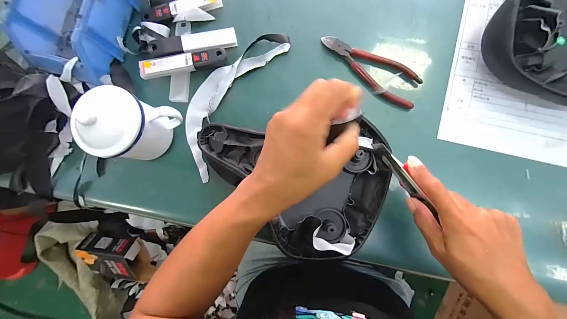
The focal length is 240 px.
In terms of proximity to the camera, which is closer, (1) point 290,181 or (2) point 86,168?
(1) point 290,181

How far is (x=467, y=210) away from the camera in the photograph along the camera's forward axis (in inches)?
8.90

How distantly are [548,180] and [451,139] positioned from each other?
0.136 m

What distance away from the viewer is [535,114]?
330 millimetres

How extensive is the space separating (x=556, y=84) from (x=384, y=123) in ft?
0.672

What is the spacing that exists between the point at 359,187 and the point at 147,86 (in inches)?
13.80

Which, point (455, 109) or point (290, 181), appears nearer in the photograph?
point (290, 181)

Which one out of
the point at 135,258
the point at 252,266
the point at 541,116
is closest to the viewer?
the point at 541,116

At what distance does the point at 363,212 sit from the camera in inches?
11.84

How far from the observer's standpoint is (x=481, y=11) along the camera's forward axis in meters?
0.349

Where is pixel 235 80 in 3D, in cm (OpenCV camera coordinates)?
(-7.2, -12.0, 36.1)

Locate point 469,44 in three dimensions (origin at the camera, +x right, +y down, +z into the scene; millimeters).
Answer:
(268, -166, 344)

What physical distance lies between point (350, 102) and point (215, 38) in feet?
0.882

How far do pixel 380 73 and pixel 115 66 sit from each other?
40.7 centimetres

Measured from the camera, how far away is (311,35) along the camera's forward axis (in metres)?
0.361

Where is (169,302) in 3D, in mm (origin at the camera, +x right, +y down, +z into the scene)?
(-114, 142, 238)

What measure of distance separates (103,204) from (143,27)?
28.3 centimetres

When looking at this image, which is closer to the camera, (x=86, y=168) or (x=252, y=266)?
(x=86, y=168)

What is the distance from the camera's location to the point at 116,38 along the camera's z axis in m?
0.366

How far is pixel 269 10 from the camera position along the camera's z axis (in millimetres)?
371

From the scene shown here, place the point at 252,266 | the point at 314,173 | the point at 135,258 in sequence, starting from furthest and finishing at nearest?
the point at 135,258 → the point at 252,266 → the point at 314,173

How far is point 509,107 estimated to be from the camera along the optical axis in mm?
332

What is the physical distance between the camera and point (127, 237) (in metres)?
0.660
